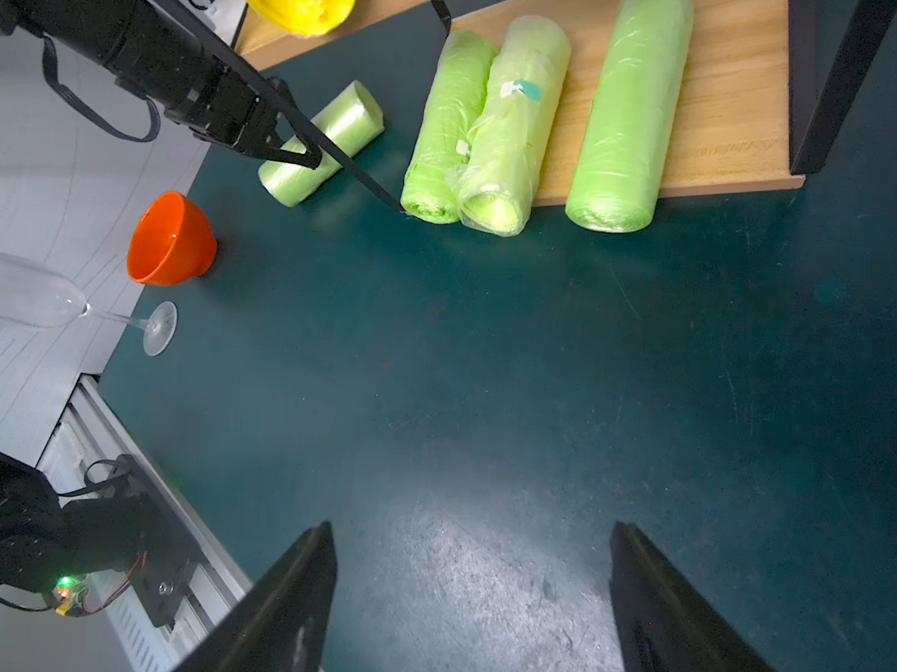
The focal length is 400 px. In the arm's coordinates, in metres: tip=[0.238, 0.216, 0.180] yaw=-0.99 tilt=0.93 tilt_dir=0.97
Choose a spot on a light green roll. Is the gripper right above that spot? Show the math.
Light green roll: at (509, 134)
Spot straight below the gripper: (600, 521)
Error right in the image ~ -0.022 m
Error up in the image ~ 0.222 m
Image right, in the arm's axes = (cos(yaw), sin(yaw)) = (cos(-0.99), sin(-0.99)) = (0.549, -0.836)
Image up, in the arm's axes = (-sin(yaw), cos(yaw)) = (0.836, 0.549)
Move = error right * image right + error up * image up = -0.022 * (0.549, -0.836) + 0.222 * (0.836, 0.549) = (0.174, 0.140) m
New position = tip + move = (0.238, 0.216) + (0.174, 0.140) = (0.412, 0.356) m
Length of the move = sqrt(0.174**2 + 0.140**2) = 0.223 m
Lined up (within 0.02 m)? 0.223 >= 0.02, so no
